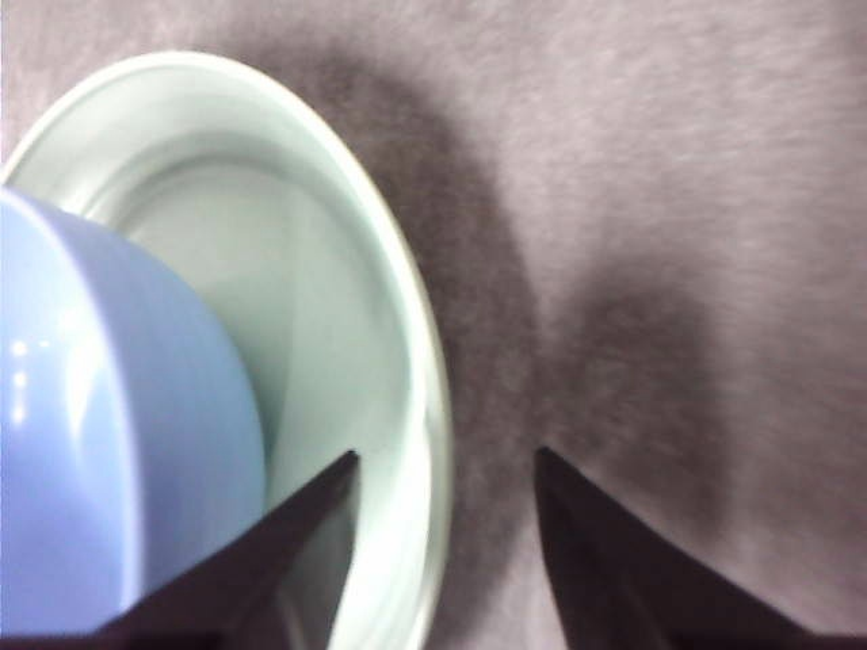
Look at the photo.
For alignment with the plate @ <187, 152>, what lateral step should the arm take (m)? Left: 0.077 m
After going 0.2 m forward, am I still short of the plate @ <187, 152>? No
Check whether the bowl @ <133, 467> sits less than 0.1 m away from the jaw tips. Yes
Wrist camera view: which way, up or down, to aim the gripper at the plate @ <187, 152>? Up
